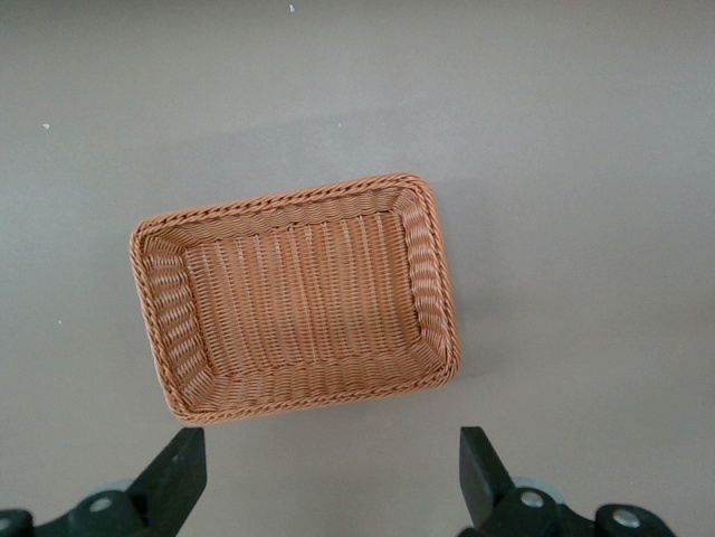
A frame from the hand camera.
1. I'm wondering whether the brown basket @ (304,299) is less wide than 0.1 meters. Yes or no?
no
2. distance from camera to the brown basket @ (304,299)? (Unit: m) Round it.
The brown basket @ (304,299) sits about 0.54 meters away.
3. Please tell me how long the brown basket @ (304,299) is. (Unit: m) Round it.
Looks like 0.34 meters.
